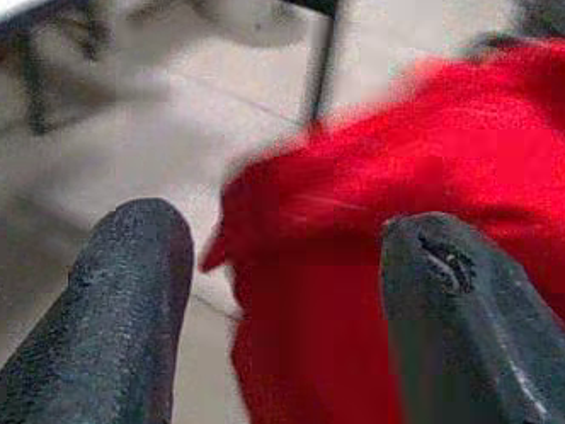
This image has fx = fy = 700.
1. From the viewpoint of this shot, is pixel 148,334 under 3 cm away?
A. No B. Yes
A.
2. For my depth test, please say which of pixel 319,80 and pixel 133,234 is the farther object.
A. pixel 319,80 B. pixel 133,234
A.
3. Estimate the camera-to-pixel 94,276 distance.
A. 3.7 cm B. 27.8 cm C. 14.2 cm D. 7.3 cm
D.
